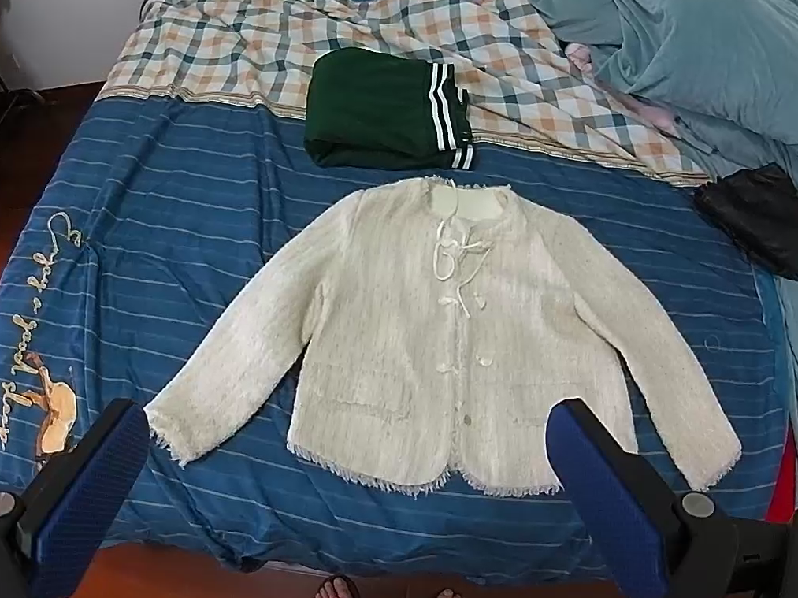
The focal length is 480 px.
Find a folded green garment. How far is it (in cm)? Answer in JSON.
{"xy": [387, 112], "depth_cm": 85.4}
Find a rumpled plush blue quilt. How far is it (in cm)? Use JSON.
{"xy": [712, 39], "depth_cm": 66.3}
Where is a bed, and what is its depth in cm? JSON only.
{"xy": [183, 229], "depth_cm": 81.6}
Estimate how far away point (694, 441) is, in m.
0.553
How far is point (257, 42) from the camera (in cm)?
108.4
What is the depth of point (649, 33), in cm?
77.3
